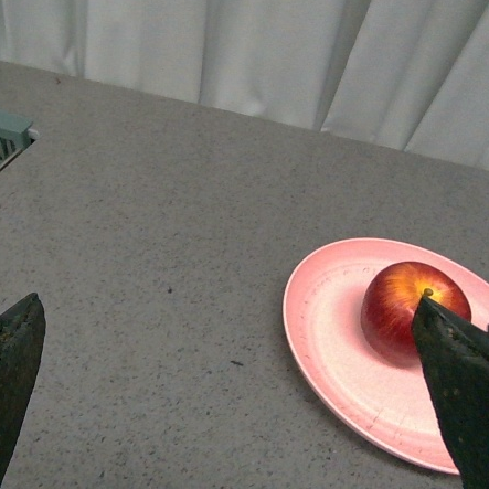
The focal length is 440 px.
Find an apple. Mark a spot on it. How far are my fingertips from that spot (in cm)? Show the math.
Where the fingertips would meet: at (228, 310), depth ≈ 10.2 cm
Apple: at (396, 289), depth ≈ 34.6 cm
Forward = object depth − fingertip depth = 34.6 − 10.2 = 24.4 cm
Right of the fingertips ≈ 15.8 cm
Down from the fingertips ≈ 2.8 cm
Total distance = √(forward² + right² + down²) = √(24.4² + 15.8² + 2.8²) = 29.2 cm
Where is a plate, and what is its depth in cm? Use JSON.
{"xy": [379, 397], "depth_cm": 35.2}
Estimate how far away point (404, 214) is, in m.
0.542
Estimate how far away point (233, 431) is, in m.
0.328
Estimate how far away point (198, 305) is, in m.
0.414
